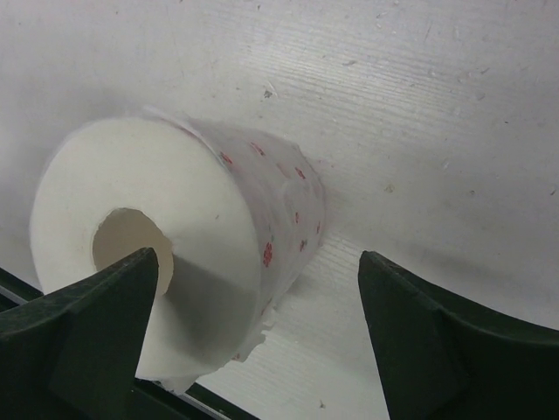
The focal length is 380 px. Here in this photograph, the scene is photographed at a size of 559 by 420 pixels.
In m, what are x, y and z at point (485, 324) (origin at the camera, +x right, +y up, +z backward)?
(0.042, -0.023, -0.078)

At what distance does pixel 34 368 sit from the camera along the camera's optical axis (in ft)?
0.23

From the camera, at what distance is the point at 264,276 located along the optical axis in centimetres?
13.8

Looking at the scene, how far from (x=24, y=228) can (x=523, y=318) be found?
0.38 metres

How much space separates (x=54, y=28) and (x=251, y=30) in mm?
160

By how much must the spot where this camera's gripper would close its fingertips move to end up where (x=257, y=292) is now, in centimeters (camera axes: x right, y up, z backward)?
(0.1, -1.1, 1.4)

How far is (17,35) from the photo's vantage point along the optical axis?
0.944 ft

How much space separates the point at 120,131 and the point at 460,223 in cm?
18.3

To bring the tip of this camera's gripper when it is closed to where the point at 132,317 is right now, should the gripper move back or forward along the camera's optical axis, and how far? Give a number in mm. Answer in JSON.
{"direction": "back", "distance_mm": 28}

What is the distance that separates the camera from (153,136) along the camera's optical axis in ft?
0.44

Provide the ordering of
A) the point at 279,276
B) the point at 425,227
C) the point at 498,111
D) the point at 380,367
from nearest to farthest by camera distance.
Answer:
1. the point at 380,367
2. the point at 279,276
3. the point at 498,111
4. the point at 425,227

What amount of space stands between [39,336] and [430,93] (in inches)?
8.22

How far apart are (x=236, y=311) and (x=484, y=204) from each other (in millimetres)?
153

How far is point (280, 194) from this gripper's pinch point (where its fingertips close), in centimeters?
3.0

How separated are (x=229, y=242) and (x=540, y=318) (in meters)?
0.19

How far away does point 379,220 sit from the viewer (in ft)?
0.75

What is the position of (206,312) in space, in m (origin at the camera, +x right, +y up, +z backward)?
(-0.027, -0.038, -0.141)

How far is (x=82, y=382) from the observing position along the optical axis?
8.7 centimetres

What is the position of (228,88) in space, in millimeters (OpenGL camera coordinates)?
(-33, 78, -243)

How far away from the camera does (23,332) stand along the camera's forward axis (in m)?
0.07

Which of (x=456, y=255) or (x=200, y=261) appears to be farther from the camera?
(x=456, y=255)

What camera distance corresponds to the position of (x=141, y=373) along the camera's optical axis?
154 mm

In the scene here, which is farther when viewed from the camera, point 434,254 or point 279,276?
point 434,254

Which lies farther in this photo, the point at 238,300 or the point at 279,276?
the point at 279,276

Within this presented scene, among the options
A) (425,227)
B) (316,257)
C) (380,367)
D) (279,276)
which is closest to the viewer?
(380,367)

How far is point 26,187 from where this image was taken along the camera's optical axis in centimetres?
31.3

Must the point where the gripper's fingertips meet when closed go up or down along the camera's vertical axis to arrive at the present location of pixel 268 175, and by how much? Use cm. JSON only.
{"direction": "up", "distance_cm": 3.3}
